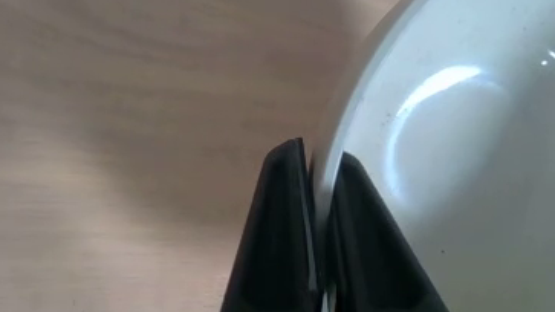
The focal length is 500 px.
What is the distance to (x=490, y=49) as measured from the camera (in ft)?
0.49

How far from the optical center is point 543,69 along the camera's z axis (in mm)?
158

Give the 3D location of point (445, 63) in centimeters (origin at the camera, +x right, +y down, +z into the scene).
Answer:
(5.0, -2.7, 14.9)

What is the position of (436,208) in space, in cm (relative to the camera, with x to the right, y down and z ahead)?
(5.2, 1.7, 16.3)

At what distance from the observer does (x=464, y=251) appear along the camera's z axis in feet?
0.54

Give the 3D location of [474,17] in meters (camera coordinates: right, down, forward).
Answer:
(0.054, -0.038, 0.139)

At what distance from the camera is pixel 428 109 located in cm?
15.5

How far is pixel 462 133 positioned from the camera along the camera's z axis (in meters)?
0.16

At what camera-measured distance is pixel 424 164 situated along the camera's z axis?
0.16 m

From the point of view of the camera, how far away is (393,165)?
0.16 metres

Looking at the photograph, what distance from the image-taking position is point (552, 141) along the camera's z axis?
0.539ft

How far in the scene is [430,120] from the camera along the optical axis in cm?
15.7
